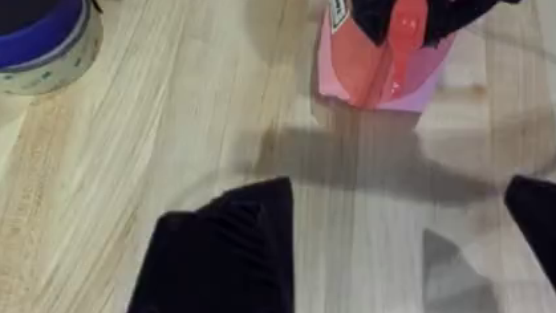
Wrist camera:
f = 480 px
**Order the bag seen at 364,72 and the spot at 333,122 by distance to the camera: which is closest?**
The bag seen at 364,72

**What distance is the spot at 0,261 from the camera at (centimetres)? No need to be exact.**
29 centimetres

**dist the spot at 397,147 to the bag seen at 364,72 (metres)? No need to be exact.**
0.07 metres

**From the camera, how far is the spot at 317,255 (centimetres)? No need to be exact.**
30 centimetres

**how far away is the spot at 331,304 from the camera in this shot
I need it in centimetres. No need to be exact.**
28 centimetres

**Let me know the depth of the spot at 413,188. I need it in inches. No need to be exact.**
12 inches

